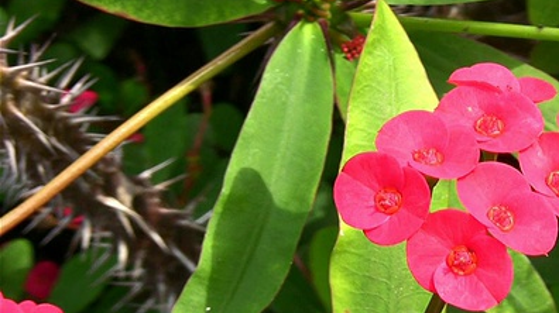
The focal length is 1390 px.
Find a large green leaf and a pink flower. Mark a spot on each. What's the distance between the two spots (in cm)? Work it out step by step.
Large green leaf: pixel (251, 222), depth ≈ 20.3 cm
Pink flower: pixel (503, 81), depth ≈ 17.9 cm
Offset across the image ≈ 4.0 cm
Depth offset = 20.3 − 17.9 = 2.4 cm
Distance = √(offset across the image² + depth offset²) = √(4.0² + 2.4²) = 4.7 cm
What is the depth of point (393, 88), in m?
0.19
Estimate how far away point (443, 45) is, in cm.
22.9
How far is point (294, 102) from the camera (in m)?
0.21
